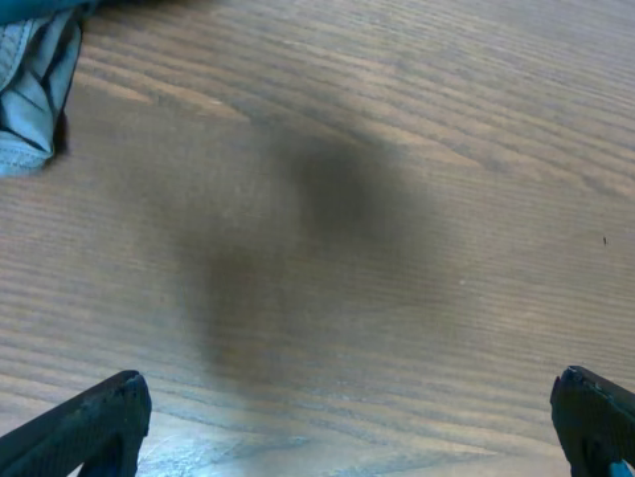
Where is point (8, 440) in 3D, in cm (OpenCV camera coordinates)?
(-4.6, 3.0, 6.7)

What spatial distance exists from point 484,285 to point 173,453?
0.658 ft

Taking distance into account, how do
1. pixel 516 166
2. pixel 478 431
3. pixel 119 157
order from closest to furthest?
1. pixel 478 431
2. pixel 119 157
3. pixel 516 166

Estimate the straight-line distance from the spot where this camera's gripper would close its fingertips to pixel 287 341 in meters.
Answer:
0.152

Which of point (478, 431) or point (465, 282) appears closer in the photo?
point (478, 431)

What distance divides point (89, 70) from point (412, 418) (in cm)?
28.5

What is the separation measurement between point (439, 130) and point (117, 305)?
231 millimetres

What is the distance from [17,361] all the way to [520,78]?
0.370 m

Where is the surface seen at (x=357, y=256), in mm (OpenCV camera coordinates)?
(25, 11, 263)

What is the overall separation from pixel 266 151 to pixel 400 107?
0.326ft

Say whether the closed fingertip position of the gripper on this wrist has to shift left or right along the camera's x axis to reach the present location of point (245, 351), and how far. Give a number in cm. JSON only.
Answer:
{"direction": "left", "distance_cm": 4.6}

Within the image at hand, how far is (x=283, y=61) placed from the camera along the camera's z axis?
29.7 cm

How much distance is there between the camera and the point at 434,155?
0.951 ft

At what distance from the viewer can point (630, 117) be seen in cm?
32.3

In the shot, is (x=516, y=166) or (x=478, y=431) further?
(x=516, y=166)

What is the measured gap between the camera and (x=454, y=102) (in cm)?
30.5

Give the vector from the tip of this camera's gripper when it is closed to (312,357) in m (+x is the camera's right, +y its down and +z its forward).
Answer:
(-0.009, 0.032, 0.147)

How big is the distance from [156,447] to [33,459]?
175mm

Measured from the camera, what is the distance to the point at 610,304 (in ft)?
0.897

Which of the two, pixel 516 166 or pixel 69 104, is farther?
pixel 516 166

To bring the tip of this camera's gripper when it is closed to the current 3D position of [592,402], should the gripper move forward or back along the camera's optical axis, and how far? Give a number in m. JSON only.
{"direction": "back", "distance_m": 0.018}

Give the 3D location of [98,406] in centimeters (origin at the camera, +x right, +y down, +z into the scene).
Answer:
(-3.9, 3.0, 8.1)

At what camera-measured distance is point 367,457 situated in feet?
0.755

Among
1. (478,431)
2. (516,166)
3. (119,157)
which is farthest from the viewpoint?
(516,166)

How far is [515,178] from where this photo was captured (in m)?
0.293

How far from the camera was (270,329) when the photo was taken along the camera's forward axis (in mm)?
244

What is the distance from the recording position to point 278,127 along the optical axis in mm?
282
